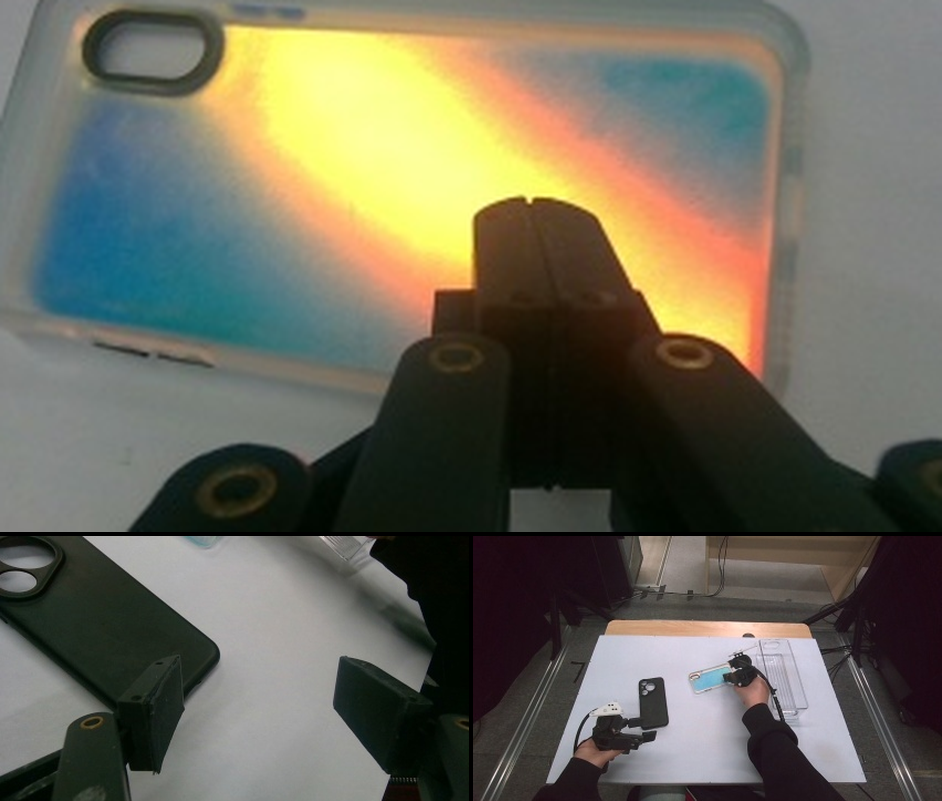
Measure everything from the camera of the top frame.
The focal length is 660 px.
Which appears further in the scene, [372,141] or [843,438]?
[372,141]

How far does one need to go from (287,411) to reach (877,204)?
0.11 m

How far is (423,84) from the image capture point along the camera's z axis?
0.13 meters

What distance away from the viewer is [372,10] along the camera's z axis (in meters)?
0.14

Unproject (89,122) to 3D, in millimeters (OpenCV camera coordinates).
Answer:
(-82, -31, 142)

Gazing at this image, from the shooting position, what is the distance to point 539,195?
0.389 feet

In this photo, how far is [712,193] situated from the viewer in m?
0.11

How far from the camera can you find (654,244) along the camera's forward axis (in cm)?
11.3

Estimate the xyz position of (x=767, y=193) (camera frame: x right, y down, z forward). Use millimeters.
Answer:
(50, -12, 111)

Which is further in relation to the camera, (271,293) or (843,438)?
(271,293)

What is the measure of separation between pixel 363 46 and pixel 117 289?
69mm

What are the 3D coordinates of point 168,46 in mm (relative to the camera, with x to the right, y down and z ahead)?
(-65, -47, 144)

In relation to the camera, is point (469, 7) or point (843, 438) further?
point (469, 7)

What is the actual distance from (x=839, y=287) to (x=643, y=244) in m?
0.03

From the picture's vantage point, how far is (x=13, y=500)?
4.81 inches

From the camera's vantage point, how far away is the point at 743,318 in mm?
107

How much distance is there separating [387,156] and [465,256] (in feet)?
0.09

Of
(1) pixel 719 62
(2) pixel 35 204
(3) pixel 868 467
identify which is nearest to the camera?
(3) pixel 868 467

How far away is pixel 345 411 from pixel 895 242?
3.75 inches

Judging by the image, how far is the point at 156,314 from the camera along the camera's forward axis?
0.418ft

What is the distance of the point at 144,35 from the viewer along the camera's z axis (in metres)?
0.15

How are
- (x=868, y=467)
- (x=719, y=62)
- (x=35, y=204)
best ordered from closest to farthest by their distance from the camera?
1. (x=868, y=467)
2. (x=719, y=62)
3. (x=35, y=204)

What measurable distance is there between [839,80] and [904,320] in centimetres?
4.3
